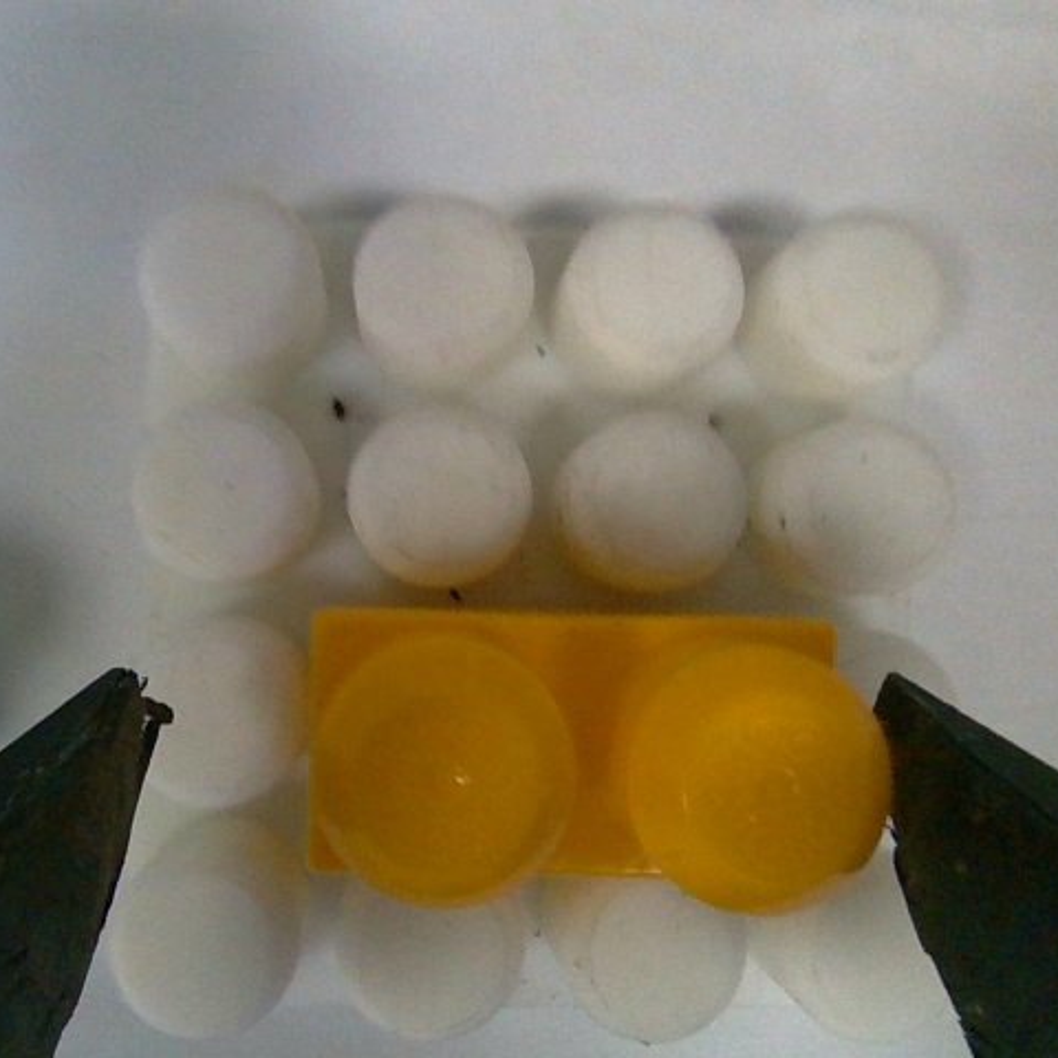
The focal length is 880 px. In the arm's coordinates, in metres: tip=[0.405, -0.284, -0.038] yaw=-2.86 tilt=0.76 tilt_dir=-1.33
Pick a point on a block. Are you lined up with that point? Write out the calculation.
Block: at (591, 761)
Where the gripper would land, going straight down: (502, 701)
Error right in the picture ≈ 0.010 m
Error up in the picture ≈ -0.006 m
Picture right, in the arm's axes = (cos(yaw), sin(yaw)) = (cos(-2.86), sin(-2.86)) = (-0.961, -0.278)
Picture up, in the arm's axes = (-sin(yaw), cos(yaw)) = (0.278, -0.961)
Move = error right × picture right + error up × picture up = 0.010 × (-0.961, -0.278) + (-0.006) × (0.278, -0.961) = (-0.011, 0.003) m
Goal = tip + move = (0.405, -0.284) + (-0.011, 0.003) = (0.394, -0.281) m
Length of the move = √((-0.011)² + 0.003²) = 0.011 m
Lined up (within 0.02 m)? 0.011 < 0.02, so yes
